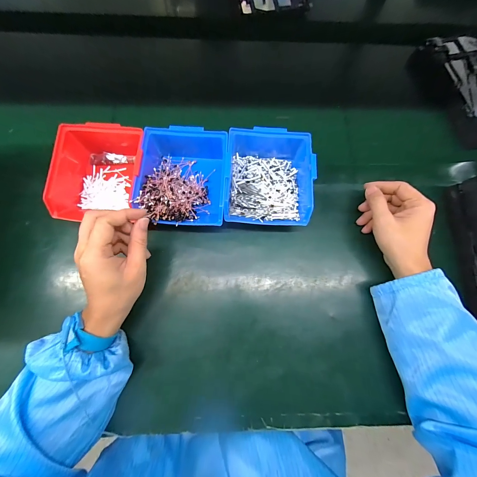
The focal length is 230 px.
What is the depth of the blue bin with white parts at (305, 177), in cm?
36.3
